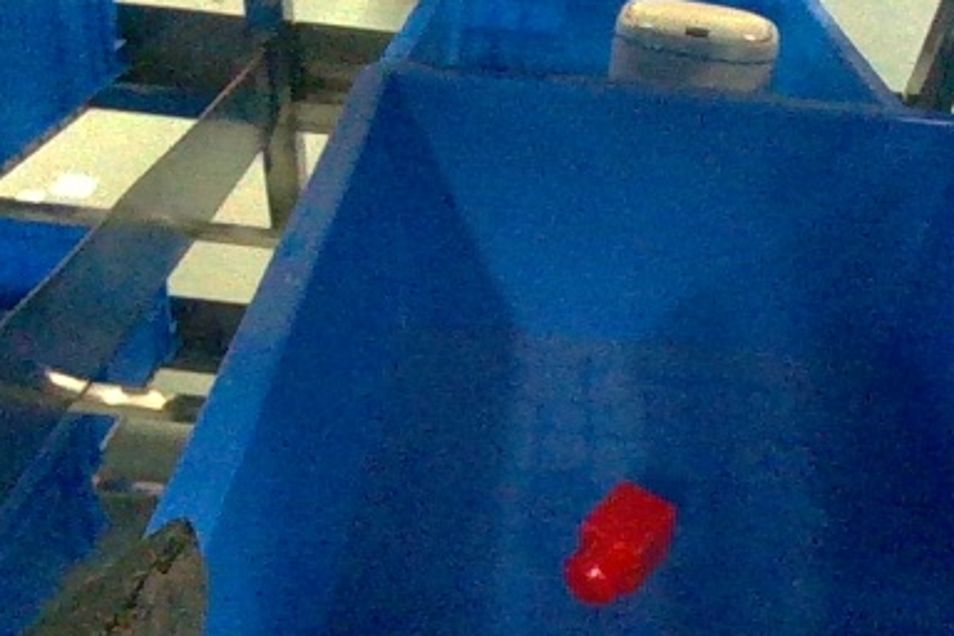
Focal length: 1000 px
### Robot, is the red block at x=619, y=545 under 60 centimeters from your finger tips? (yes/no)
Yes.

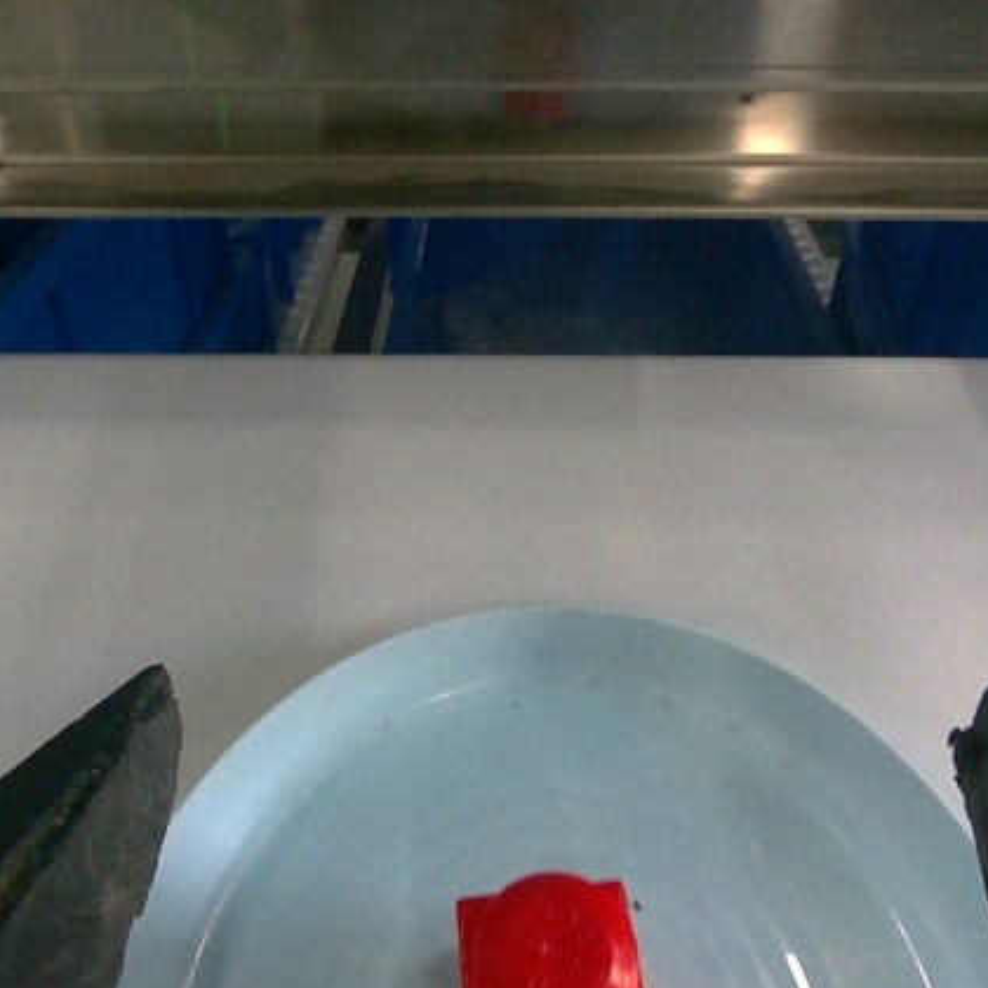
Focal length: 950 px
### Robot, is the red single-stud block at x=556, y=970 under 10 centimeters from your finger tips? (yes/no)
Yes.

